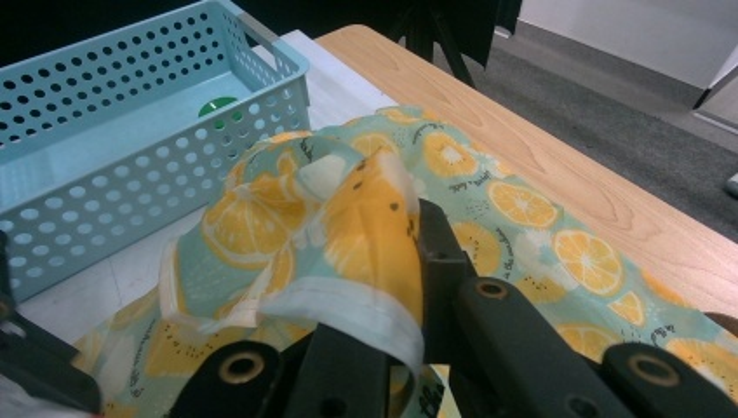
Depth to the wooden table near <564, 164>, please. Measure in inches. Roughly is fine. Approximately 14 inches.
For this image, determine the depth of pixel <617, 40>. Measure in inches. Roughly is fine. Approximately 54 inches.
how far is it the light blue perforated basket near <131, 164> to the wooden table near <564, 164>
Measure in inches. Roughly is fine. Approximately 14 inches.
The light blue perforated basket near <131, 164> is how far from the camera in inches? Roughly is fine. Approximately 10 inches.
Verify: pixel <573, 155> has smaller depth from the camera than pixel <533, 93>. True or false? True.
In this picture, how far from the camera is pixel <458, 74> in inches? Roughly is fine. Approximately 54 inches.
